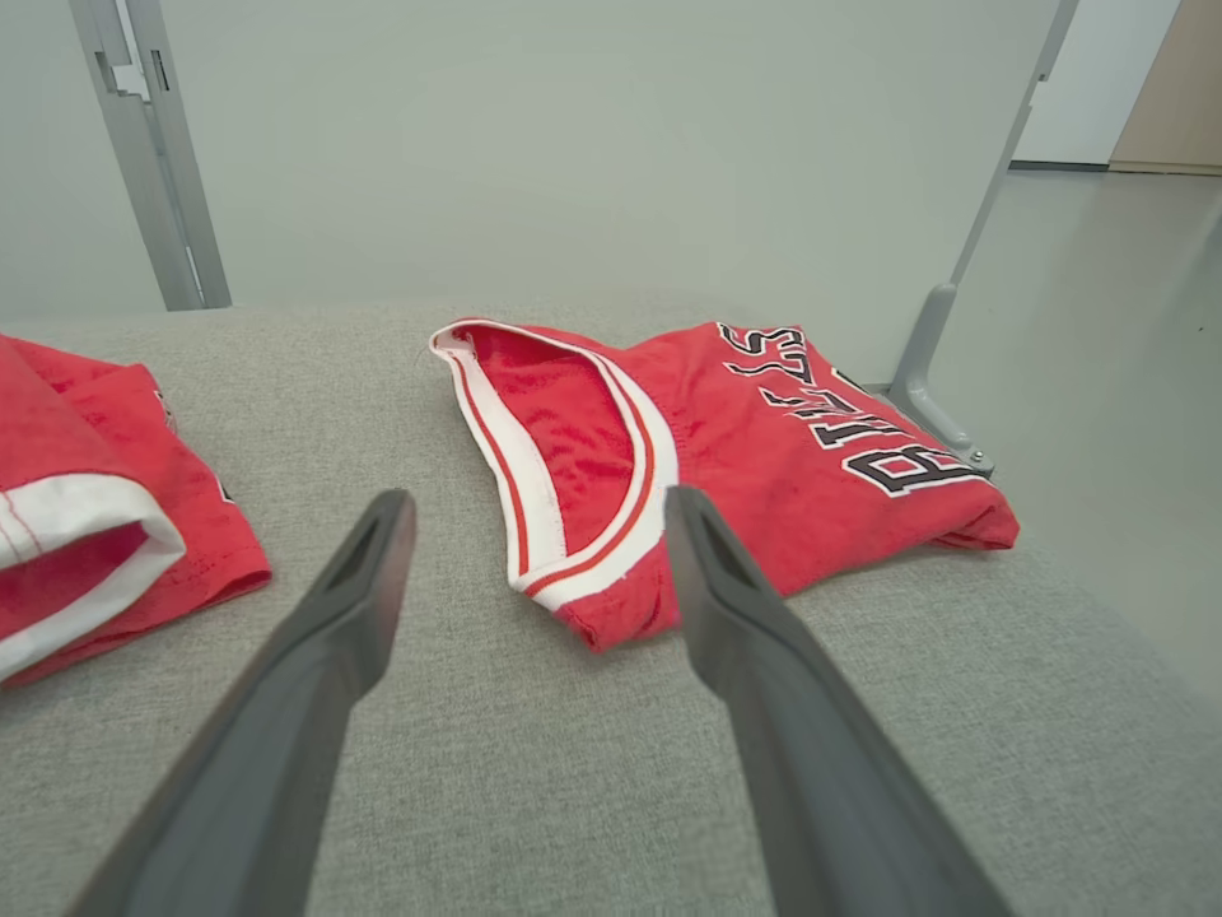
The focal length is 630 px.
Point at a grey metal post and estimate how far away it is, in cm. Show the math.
Pixel: (148, 152)
Opposite edges: (117, 161), (191, 142)
Size in the image = √((191 − 117)² + (161 − 142)²) = 76 px
Real size ≈ 7.6 cm
Depth = focal length × real size ÷ size in the image = 630 × 7.6 ÷ 76 = 63.0 cm
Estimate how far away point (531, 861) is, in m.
0.164
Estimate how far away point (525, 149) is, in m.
0.689
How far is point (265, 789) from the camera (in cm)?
6.2
